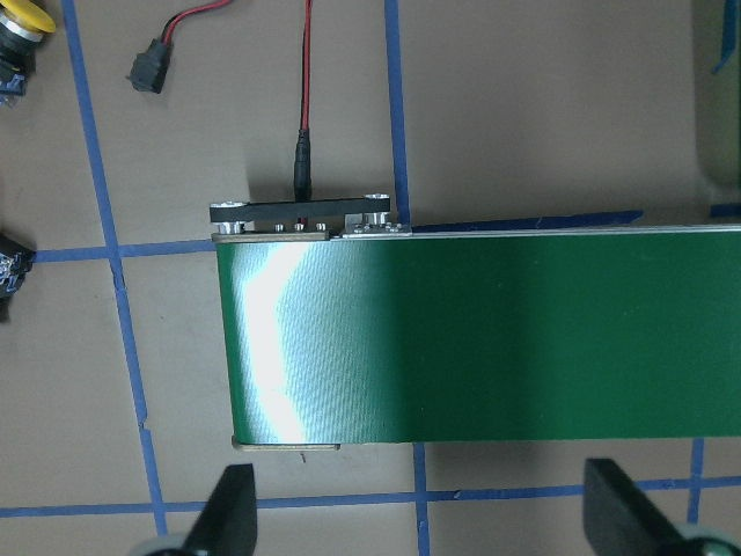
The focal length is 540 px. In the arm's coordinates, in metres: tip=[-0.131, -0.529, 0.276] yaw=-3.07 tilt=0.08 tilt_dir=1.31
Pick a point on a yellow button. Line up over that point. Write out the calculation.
Yellow button: at (42, 20)
Where the gripper would land: (401, 305)
Offset right in the image ~ -0.255 m
Offset up in the image ~ 0.202 m
Image right, in the arm's axes = (cos(yaw), sin(yaw)) = (cos(-3.07), sin(-3.07)) = (-0.997, -0.072)
Image up, in the arm's axes = (-sin(yaw), cos(yaw)) = (0.072, -0.997)
Move = offset right * image right + offset up * image up = -0.255 * (-0.997, -0.072) + 0.202 * (0.072, -0.997) = (0.269, -0.183) m
Target = tip + move = (-0.131, -0.529) + (0.269, -0.183) = (0.138, -0.712) m
Length of the move = sqrt(0.269**2 + (-0.183)**2) = 0.325 m
Already lined up (within 0.02 m)? 0.325 >= 0.02, so no
